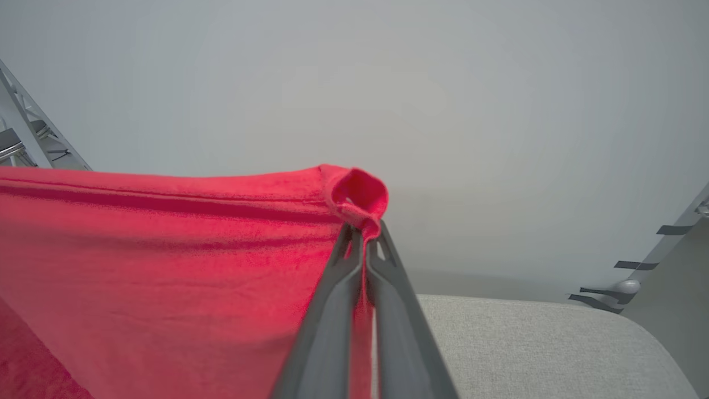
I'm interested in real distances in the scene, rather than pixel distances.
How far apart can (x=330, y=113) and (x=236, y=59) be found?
14.5cm

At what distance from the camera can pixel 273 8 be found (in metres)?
0.329

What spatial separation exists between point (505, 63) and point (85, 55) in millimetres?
617

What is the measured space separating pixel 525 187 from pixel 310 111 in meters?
0.349

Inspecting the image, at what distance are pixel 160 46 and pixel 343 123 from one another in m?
0.280

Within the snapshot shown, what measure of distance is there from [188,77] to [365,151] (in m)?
0.286

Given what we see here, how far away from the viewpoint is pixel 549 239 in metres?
0.472

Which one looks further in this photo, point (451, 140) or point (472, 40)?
point (451, 140)

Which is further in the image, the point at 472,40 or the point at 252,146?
the point at 252,146

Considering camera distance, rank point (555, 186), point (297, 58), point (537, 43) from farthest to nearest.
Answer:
1. point (555, 186)
2. point (297, 58)
3. point (537, 43)

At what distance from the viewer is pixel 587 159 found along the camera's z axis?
381mm

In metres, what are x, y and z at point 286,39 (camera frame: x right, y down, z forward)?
(-0.086, -0.202, 0.347)

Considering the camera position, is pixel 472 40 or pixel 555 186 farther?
pixel 555 186

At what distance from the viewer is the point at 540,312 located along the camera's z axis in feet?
1.228

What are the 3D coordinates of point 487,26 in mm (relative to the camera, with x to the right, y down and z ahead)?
(147, -192, 303)

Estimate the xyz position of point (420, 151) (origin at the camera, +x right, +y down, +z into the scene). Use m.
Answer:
(0.099, -0.072, 0.421)

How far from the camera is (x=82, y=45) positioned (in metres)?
0.409

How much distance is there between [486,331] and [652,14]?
0.396 meters

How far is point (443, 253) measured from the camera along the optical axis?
522 mm

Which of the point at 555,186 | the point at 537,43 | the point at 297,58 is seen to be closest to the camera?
the point at 537,43

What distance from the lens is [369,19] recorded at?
1.048 ft

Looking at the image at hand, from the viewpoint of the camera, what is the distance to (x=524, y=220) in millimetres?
461

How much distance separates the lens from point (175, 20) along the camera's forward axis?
35.6 cm
